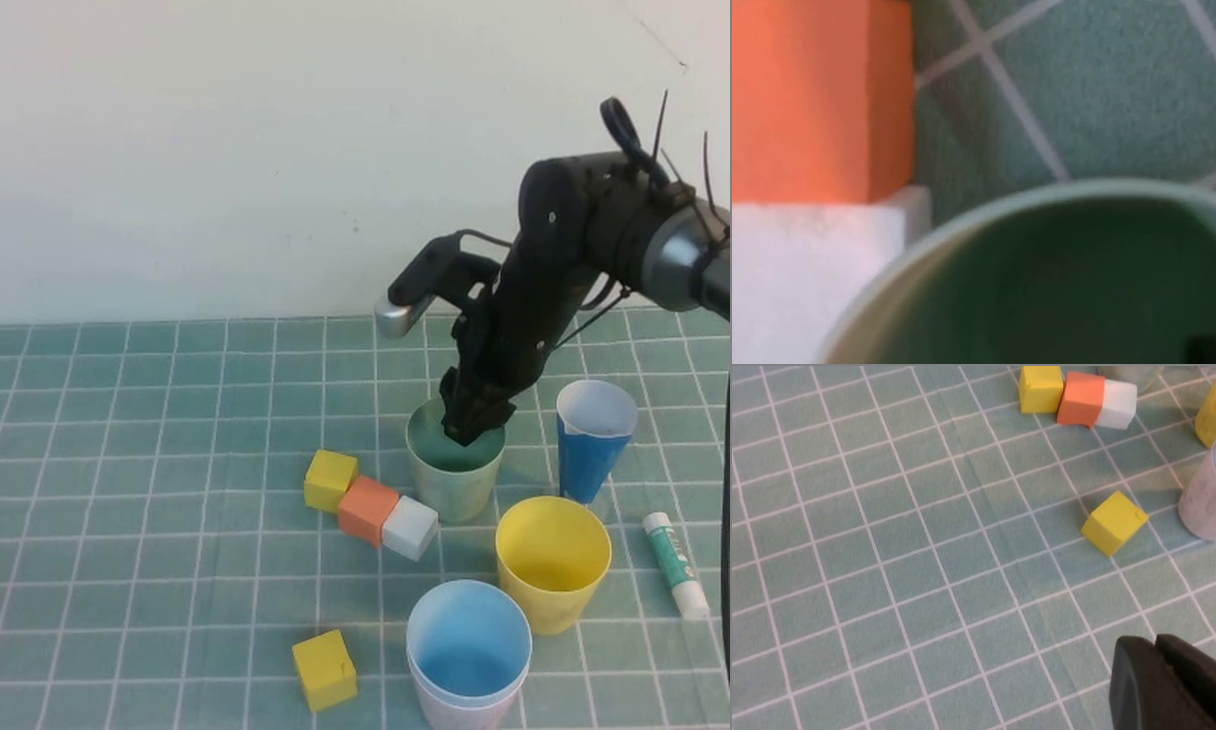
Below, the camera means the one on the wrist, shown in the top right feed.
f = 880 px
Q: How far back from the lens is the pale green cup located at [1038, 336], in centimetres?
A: around 19.8 centimetres
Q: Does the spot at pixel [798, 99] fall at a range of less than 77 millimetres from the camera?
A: no
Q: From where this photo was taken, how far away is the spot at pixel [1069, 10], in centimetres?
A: around 19.7 centimetres
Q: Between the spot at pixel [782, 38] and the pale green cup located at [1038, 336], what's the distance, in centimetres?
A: around 8.5 centimetres
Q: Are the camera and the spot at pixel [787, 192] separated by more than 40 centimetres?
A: no
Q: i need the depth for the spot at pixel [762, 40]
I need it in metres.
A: around 0.170 metres
